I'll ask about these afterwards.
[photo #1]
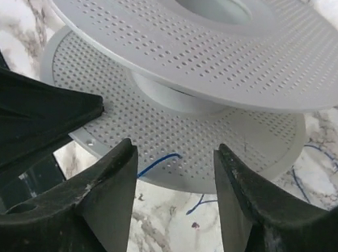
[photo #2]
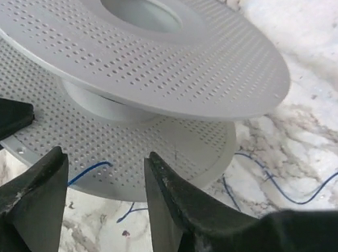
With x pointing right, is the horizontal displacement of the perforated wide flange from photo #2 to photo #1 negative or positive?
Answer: Positive.
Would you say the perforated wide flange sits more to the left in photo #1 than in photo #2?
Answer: No.
